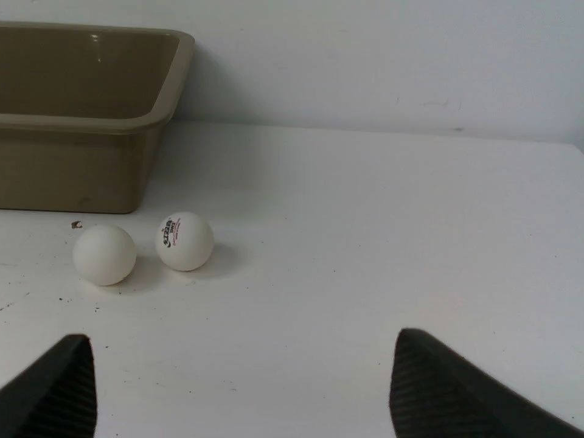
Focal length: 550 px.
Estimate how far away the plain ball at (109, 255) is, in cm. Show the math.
Physical size ≈ 4.0 cm
Edges: (73, 255), (136, 255)
Apparent size = 136 − 73 = 63 px
Depth = focal length × physical size / apparent size = 550 × 4.0 / 63 = 34.9 cm
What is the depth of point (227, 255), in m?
0.404
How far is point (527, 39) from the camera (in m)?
0.521
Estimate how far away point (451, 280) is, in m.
0.390
